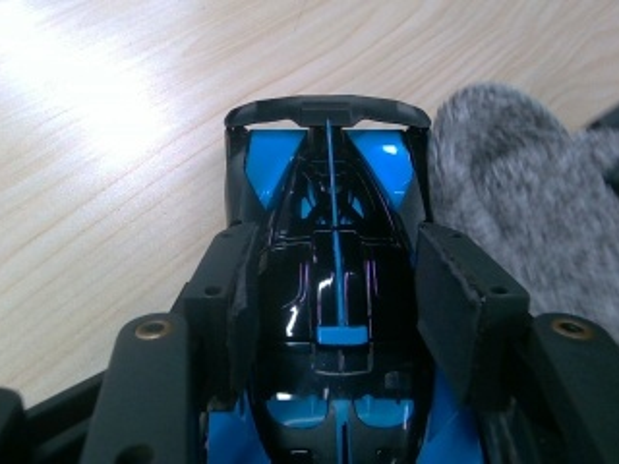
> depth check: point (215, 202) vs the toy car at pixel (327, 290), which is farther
point (215, 202)
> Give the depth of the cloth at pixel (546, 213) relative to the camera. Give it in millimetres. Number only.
117
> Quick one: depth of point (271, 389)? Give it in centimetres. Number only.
8.5
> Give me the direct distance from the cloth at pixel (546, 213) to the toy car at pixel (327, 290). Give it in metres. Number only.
0.070
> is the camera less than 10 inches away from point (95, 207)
Yes.
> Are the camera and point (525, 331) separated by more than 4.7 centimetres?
Yes.
